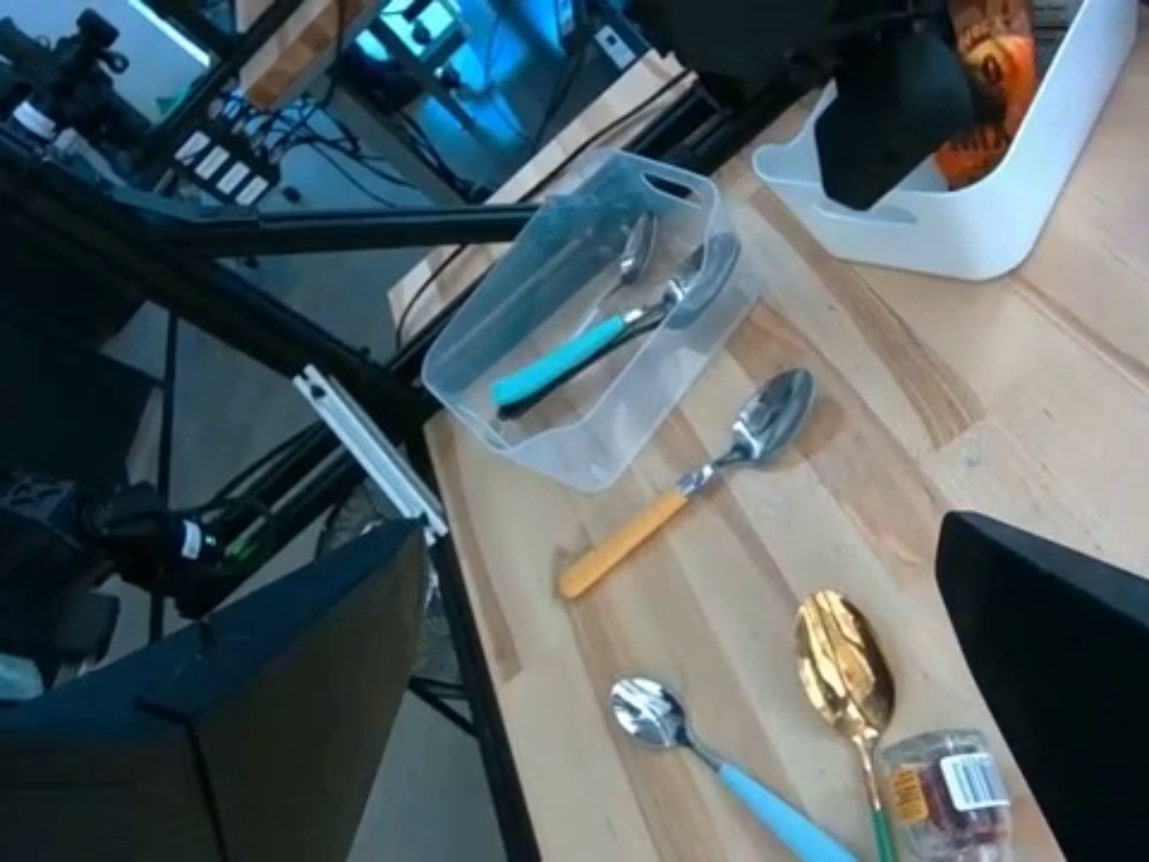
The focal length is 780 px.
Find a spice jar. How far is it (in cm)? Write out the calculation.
Location: (944, 788)
Opposite edges: (892, 810), (1003, 790)
Apparent size = sqrt((1003 - 892)^2 + (810 - 790)^2) = 113 px
Real size ≈ 4.0 cm
Distance = focal length * real size / apparent size = 780 * 4.0 / 113 = 27.6 cm
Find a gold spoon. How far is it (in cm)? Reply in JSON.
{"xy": [841, 666], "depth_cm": 33.8}
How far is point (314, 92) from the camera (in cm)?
143.3
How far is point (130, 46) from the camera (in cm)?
156.6
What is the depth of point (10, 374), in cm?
274.1
